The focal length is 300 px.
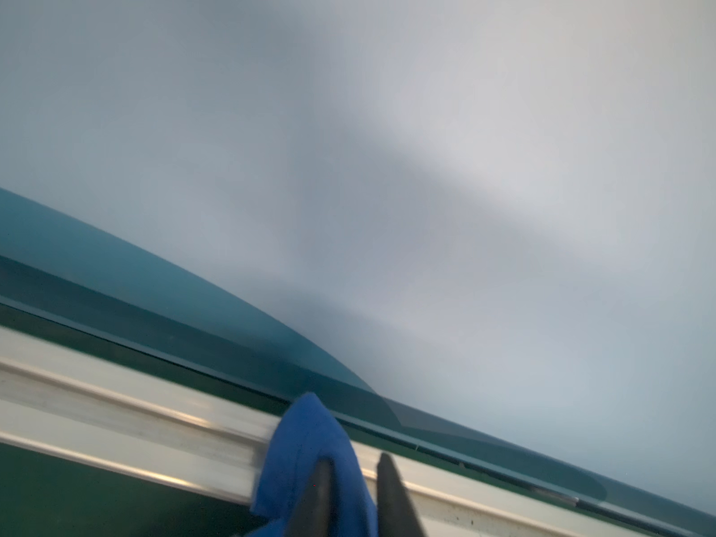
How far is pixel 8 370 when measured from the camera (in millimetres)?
116

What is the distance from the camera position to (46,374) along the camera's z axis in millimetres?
117

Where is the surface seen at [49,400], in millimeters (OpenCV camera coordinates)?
(-123, 49, 116)

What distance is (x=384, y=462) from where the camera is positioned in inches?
3.24

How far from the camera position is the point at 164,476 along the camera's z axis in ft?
0.386

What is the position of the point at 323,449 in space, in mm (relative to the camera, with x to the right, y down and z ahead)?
(-11, 54, 93)

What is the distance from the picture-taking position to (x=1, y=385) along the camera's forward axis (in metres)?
0.113

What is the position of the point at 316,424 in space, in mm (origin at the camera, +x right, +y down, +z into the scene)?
(-14, 48, 98)

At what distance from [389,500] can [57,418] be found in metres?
0.133

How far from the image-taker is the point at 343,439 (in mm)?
93

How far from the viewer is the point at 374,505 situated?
81 millimetres

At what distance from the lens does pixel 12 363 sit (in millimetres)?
114

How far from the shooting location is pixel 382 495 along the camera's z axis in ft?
0.238
